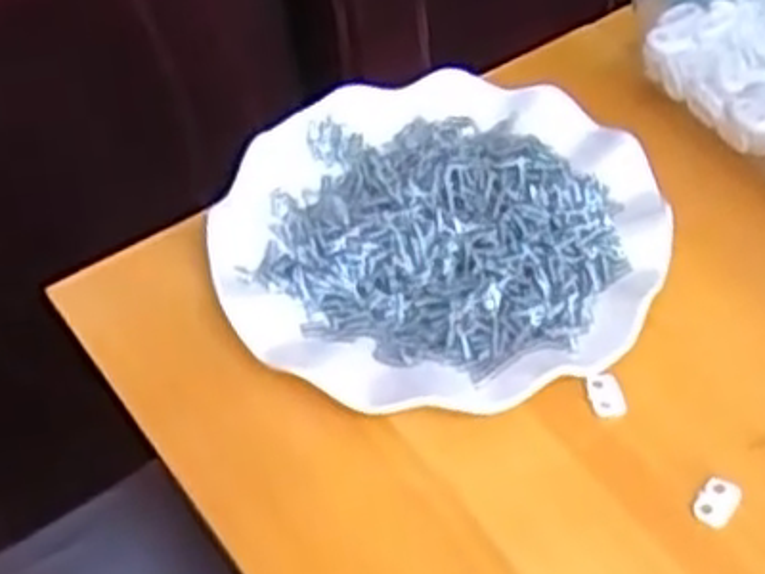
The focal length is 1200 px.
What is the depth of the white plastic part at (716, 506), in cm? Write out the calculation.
Endpoints: (728, 480), (703, 524)
Actual size ≈ 1.8 cm
Apparent size = sqrt((728 - 703)^2 + (524 - 480)^2) = 51 px
Depth = focal length * actual size / apparent size = 1200 * 1.8 / 51 = 42.4 cm
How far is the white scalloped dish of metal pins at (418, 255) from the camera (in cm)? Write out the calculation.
Endpoints: (206, 235), (674, 235)
Actual size ≈ 19.6 cm
Apparent size = 674 - 206 = 468 px
Depth = focal length * actual size / apparent size = 1200 * 19.6 / 468 = 50.3 cm
